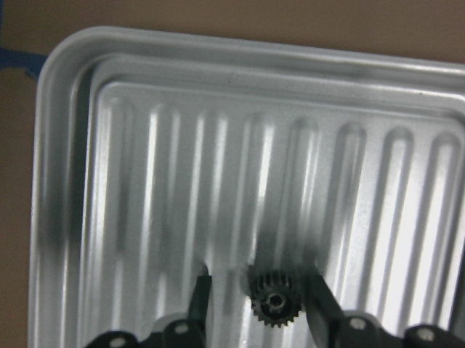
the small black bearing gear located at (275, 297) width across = 2.0 cm
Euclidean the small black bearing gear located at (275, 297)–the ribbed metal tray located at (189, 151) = 7.3 cm
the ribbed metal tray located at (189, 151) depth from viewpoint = 14.7 cm
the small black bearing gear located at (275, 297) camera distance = 14.5 cm
